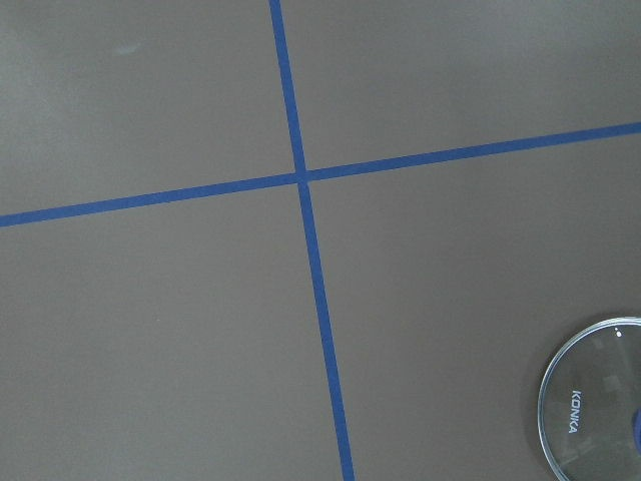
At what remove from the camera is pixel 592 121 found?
17.26 inches

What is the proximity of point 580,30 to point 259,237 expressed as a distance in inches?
14.36

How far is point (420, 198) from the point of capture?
0.432m

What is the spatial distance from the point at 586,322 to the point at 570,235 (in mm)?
80

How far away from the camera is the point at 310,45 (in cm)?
44.0

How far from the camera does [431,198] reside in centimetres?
43.2

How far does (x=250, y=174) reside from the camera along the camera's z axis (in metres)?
0.432

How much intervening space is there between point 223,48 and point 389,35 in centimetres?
15.7

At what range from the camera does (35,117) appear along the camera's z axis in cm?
43.3

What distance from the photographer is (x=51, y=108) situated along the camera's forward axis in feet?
1.423

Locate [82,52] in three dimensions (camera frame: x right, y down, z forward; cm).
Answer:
(-22.5, -17.9, 43.8)

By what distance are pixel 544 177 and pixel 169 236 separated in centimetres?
35.2

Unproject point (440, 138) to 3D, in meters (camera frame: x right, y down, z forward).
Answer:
(0.112, -0.097, 0.436)

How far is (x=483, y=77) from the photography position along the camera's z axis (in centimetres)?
44.0

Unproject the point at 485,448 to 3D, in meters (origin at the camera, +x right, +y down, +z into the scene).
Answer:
(0.149, 0.186, 0.419)

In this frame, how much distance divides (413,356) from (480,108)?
0.239m

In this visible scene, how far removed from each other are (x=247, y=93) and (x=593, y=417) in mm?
433

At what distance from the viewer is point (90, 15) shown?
44.0cm
